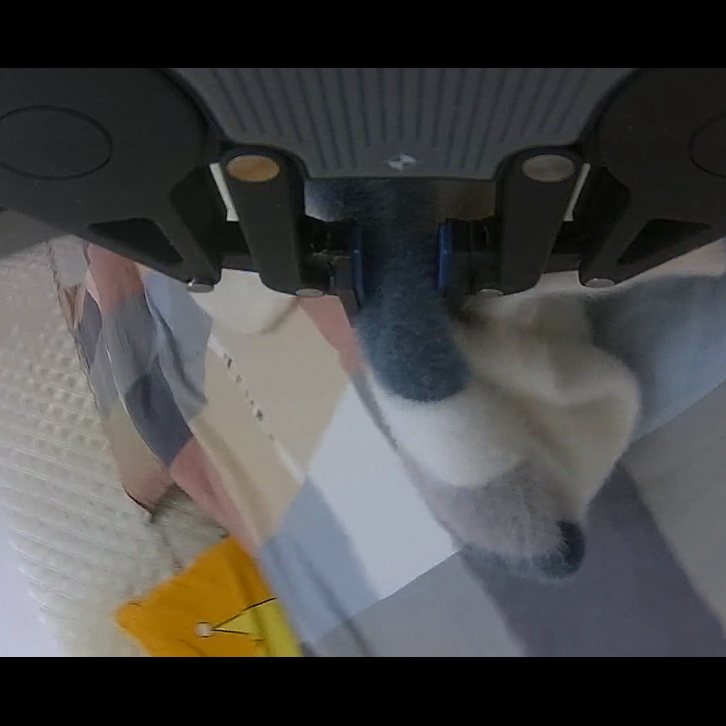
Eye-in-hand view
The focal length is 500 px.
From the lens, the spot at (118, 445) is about 42.0 inches away.
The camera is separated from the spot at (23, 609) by 36.5 inches.
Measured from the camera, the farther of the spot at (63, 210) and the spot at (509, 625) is the spot at (509, 625).
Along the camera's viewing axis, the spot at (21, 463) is 41.6 inches out.
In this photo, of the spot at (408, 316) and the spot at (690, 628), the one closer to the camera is the spot at (408, 316).
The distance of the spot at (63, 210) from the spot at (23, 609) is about 52.0 inches.
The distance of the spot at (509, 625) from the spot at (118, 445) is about 39.0 inches.
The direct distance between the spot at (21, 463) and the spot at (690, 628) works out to 53.7 inches.
